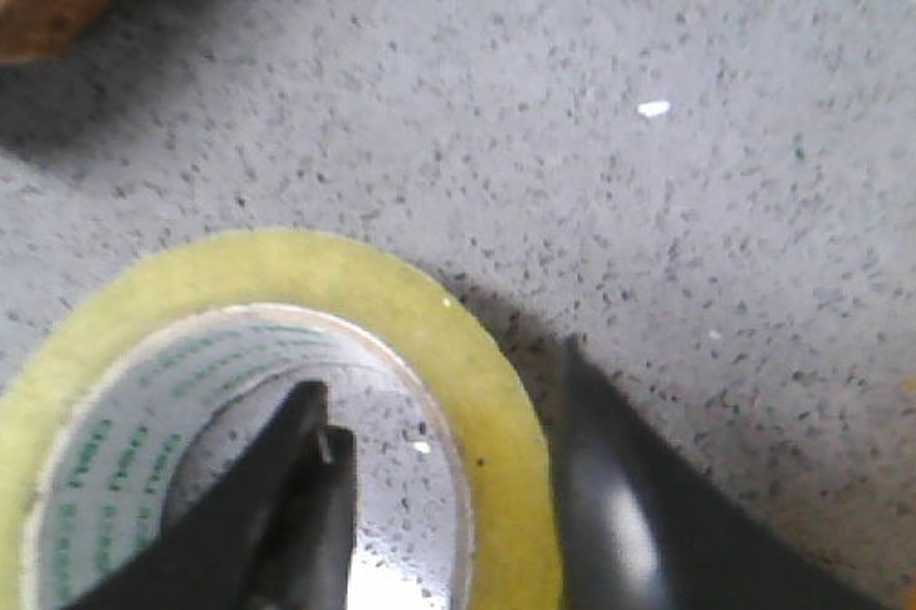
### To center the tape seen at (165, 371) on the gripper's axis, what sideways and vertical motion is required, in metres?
0.056m left, 0.024m down

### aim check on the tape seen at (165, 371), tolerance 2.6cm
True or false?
False

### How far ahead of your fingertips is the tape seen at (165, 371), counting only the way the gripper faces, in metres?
0.055m

